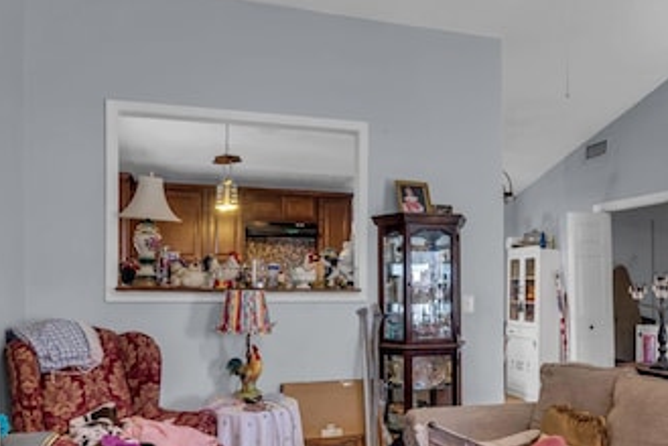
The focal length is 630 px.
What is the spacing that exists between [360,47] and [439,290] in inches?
67.7

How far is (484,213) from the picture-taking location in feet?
14.5

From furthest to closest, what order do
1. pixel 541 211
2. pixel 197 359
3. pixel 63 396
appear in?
pixel 541 211 → pixel 197 359 → pixel 63 396

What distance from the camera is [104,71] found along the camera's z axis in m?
3.94

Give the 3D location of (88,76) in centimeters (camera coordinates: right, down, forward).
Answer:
(-139, -84, 392)

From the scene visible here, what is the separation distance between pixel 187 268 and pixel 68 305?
0.70 metres

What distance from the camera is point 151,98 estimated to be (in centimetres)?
399

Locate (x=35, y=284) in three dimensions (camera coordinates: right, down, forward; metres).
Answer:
(-1.65, 0.36, 3.75)

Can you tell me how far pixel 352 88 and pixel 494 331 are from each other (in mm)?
1950

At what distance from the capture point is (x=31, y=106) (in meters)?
3.83

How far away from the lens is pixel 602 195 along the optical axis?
6.05 m

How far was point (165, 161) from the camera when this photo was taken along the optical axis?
6669 millimetres

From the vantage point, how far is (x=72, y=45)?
3.91 m

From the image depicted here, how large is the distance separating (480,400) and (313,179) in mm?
3599

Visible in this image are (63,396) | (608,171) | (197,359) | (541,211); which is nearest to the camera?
(63,396)

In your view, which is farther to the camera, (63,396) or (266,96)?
(266,96)

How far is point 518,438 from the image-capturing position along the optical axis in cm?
267

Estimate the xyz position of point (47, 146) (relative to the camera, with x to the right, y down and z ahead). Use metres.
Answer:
(-1.60, -0.42, 3.84)

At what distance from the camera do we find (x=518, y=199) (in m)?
7.67

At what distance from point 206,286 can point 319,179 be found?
11.2ft

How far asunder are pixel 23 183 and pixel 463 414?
273 centimetres

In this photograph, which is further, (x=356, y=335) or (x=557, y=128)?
(x=557, y=128)

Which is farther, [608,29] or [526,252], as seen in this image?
[526,252]
